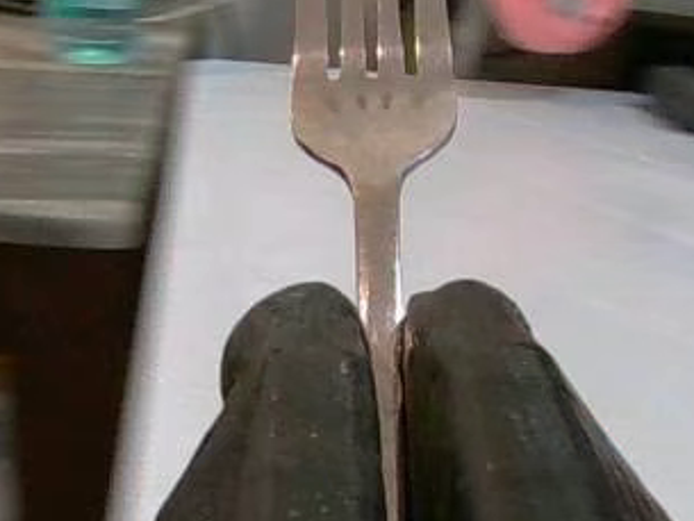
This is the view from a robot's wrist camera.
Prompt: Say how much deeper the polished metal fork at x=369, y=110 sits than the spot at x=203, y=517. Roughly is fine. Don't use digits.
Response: Seven centimetres.

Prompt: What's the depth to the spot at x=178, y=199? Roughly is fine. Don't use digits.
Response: Forty-three centimetres.

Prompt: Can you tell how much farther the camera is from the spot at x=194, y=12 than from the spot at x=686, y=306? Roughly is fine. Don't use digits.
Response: Forty-three centimetres.

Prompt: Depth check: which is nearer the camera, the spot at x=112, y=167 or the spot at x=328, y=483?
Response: The spot at x=328, y=483.

